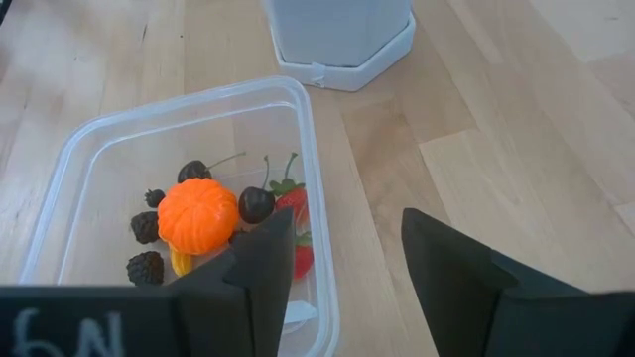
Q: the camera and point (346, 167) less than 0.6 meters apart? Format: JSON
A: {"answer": true}
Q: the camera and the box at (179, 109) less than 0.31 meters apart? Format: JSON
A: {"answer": true}
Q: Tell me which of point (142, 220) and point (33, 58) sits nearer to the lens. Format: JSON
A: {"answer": "point (142, 220)"}
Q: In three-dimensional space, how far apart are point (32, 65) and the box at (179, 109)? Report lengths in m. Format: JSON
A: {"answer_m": 0.325}
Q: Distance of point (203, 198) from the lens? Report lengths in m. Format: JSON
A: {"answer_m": 0.203}
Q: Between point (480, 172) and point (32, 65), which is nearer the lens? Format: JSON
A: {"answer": "point (480, 172)"}
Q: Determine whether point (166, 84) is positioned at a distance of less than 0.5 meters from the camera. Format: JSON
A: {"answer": true}
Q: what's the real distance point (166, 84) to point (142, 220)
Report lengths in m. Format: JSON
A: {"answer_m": 0.159}
